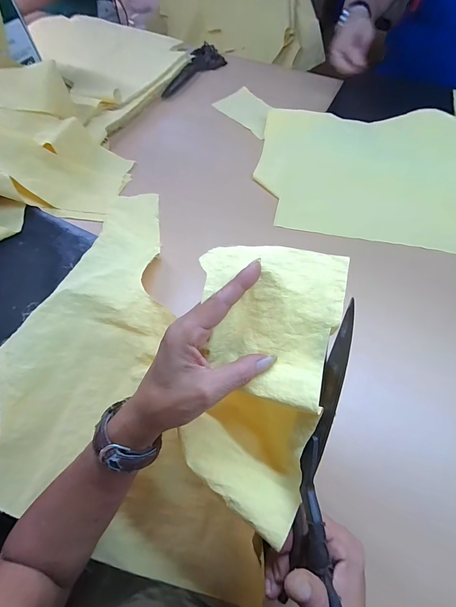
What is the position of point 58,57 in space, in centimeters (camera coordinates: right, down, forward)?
(-39.8, -58.0, 70.9)

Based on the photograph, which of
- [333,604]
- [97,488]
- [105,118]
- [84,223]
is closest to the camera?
[333,604]

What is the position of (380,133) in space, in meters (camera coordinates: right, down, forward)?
(0.273, -0.303, 0.537)

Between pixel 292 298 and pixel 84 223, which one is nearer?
pixel 292 298

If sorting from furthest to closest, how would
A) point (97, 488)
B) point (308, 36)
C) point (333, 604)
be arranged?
point (308, 36) → point (97, 488) → point (333, 604)

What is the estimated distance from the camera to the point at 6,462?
33.2 cm

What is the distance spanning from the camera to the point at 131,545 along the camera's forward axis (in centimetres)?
30.5

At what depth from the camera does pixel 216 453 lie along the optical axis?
0.241m

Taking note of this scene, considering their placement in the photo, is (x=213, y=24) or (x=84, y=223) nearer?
(x=84, y=223)

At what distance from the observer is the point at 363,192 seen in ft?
1.747

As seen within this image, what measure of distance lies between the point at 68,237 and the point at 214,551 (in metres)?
0.454

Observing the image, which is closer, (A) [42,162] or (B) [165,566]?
(B) [165,566]

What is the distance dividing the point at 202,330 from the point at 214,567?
25.6 centimetres

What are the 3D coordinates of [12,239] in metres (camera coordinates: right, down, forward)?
(-0.332, -0.099, 0.464)

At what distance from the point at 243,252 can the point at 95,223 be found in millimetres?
365

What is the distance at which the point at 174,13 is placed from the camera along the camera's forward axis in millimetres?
1060

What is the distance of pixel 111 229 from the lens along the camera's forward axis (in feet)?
1.523

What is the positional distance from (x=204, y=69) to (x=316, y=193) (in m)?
0.469

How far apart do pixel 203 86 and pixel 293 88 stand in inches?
9.55

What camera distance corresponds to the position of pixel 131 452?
22.6cm

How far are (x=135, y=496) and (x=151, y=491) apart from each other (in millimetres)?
17

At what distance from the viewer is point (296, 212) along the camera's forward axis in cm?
51.3

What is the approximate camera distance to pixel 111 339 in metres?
0.394
